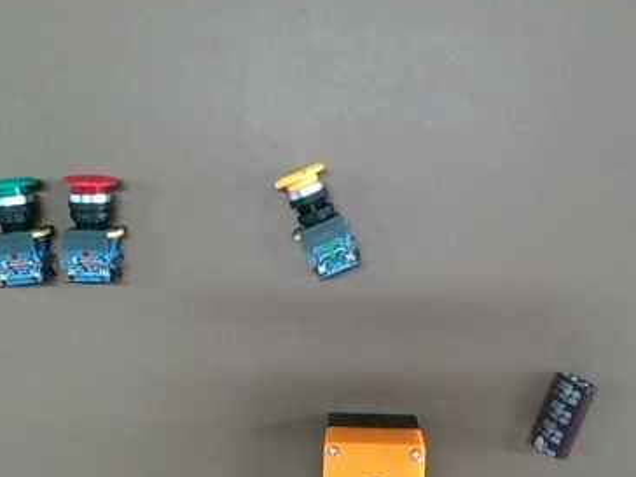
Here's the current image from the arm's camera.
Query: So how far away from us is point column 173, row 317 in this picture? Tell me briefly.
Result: 53.1 centimetres.
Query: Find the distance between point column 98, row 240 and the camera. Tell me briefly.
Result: Point column 98, row 240 sits about 50.1 centimetres away.
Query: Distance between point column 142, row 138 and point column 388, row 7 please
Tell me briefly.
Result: About 20.6 centimetres.
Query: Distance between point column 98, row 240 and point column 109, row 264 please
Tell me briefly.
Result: Around 1.9 centimetres.
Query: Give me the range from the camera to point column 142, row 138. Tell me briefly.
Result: Depth: 51.8 centimetres.
